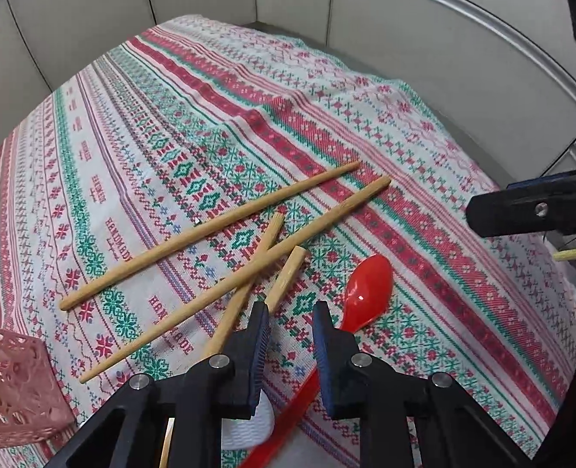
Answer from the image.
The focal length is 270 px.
Question: So how far is the red spoon located at (367, 293) from the chopsticks located at (202, 231)?
Answer: 10.5 cm

Question: So how far is pixel (98, 128) from pixel (264, 459)?
Answer: 32.9 cm

Question: So how far is pixel (396, 149) from pixel (438, 320)?
Answer: 13.5 cm

Question: So how far is pixel (505, 347) from pixel (264, 68)?
Answer: 34.1 cm

Question: Find the distance between pixel (98, 128) and the camera.
Answer: 22.0 cm

Question: What's the distance from my viewpoint to pixel (264, 459)?
Answer: 10.4 cm

Question: Relative to the camera, is pixel (216, 117) farther off than pixel (505, 347)?
Answer: yes

